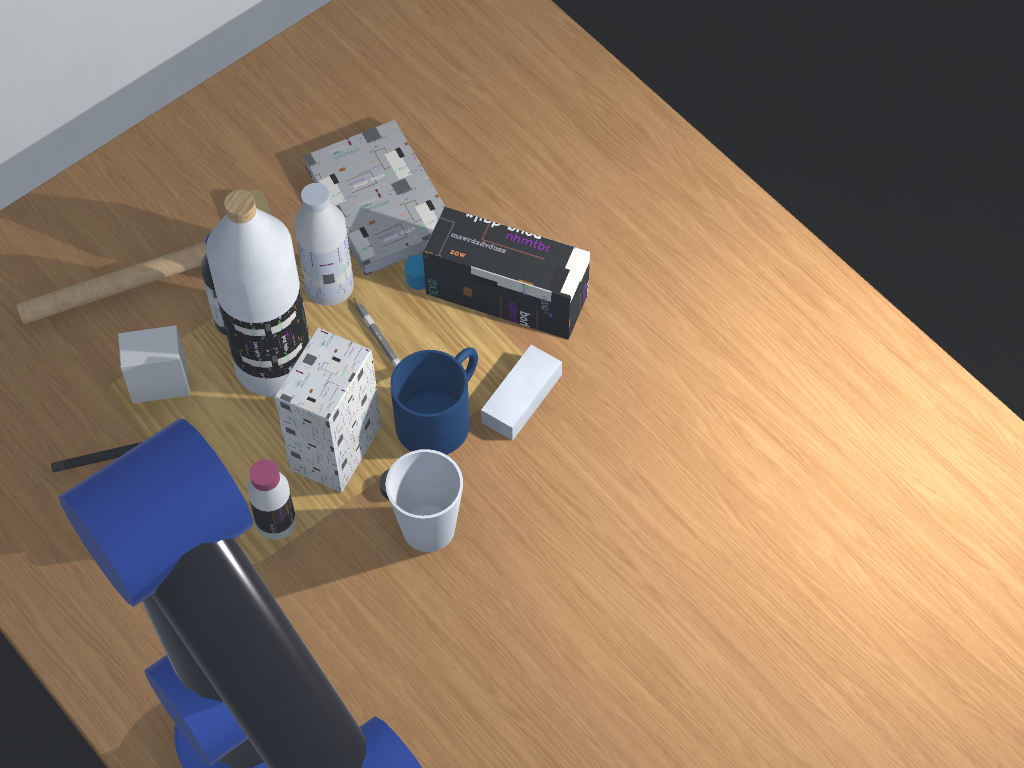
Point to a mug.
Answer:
(432, 399)

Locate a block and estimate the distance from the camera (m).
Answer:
(521, 392), 2.215 m

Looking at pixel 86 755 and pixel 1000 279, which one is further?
pixel 1000 279

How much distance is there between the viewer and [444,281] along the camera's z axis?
2274 mm

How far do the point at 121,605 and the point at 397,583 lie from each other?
29.0 centimetres

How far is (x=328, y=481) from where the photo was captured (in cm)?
217.7

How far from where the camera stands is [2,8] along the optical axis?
2.283m

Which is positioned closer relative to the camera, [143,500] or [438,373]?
[143,500]

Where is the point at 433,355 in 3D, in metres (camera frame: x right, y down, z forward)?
(-0.084, -0.031, 2.174)

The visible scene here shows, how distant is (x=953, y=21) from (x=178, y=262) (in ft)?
5.691

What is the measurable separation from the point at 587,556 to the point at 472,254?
36.0 centimetres

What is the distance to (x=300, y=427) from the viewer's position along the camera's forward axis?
6.870ft

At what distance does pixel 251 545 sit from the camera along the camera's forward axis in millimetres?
2156

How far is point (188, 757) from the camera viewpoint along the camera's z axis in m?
2.002

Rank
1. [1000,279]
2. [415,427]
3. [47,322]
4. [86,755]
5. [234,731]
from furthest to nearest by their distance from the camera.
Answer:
[1000,279]
[86,755]
[47,322]
[415,427]
[234,731]

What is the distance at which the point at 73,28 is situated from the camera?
2387 mm

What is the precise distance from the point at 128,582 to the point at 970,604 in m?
0.937

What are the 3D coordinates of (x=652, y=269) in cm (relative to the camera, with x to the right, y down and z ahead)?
(16.2, -13.2, 232.9)

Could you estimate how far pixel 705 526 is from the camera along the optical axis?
2164 mm
